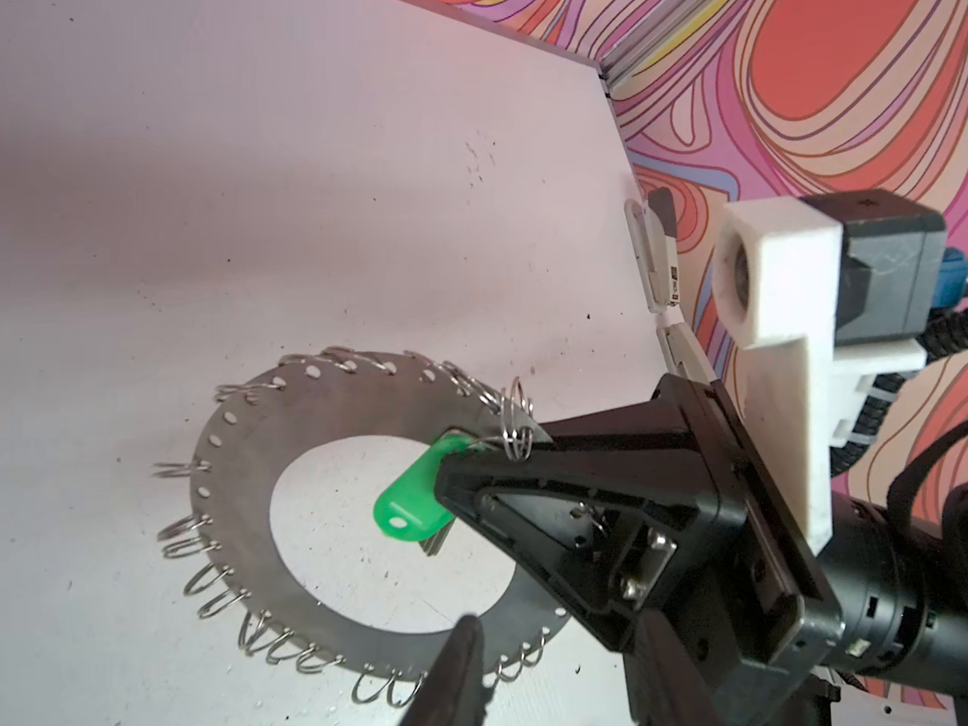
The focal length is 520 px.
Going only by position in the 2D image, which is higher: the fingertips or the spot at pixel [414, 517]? In the 2D image, the spot at pixel [414, 517] appears higher than the fingertips.
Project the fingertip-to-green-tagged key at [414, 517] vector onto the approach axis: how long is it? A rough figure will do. Estimated 7 centimetres.
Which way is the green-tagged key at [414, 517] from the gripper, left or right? The green-tagged key at [414, 517]? left.
